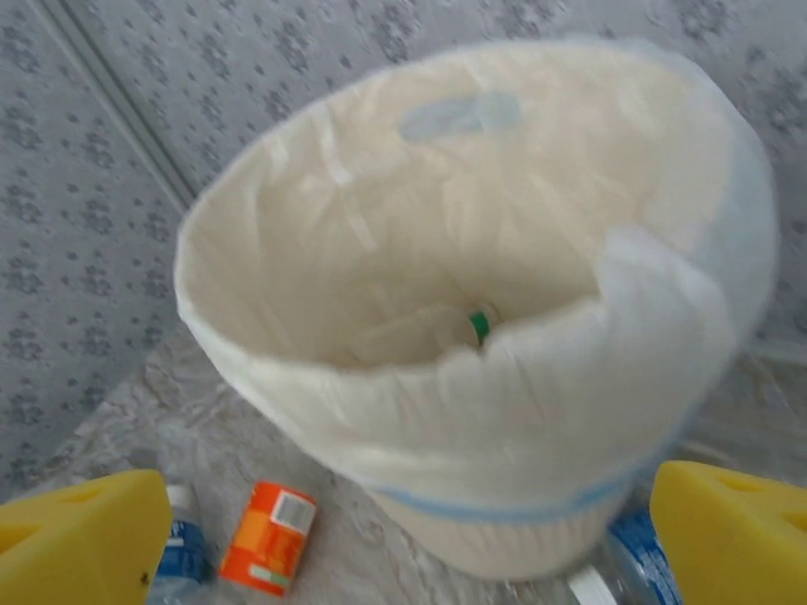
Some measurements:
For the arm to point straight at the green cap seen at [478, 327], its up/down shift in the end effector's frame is 14.8 cm down.
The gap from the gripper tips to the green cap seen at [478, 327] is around 38.0 cm.
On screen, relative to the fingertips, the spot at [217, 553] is lower.
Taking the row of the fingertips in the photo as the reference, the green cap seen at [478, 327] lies above it.
